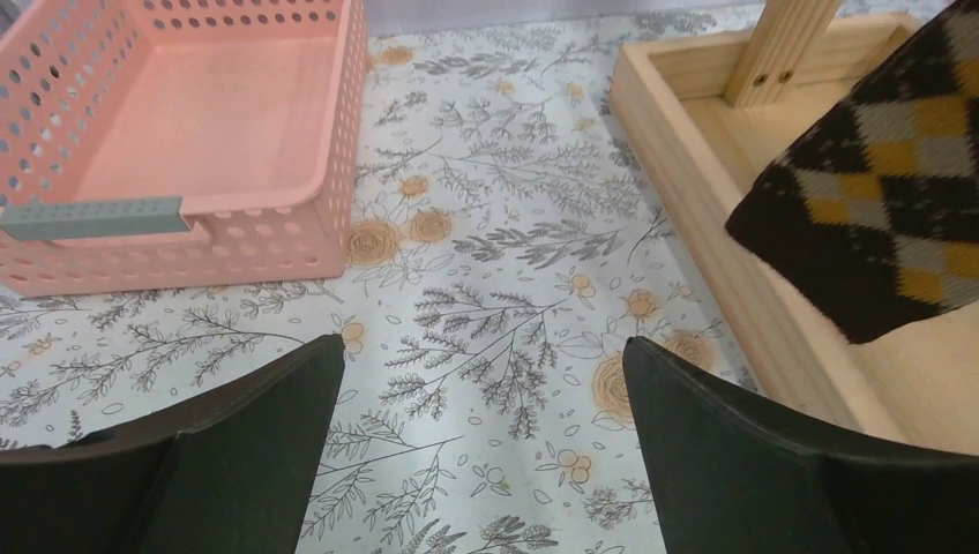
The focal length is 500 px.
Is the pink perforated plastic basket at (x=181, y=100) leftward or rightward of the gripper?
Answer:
left
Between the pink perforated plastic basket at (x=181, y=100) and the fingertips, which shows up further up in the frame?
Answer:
the pink perforated plastic basket at (x=181, y=100)
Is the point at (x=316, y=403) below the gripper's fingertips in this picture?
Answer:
yes
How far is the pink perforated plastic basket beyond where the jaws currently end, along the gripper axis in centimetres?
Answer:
28.4 cm
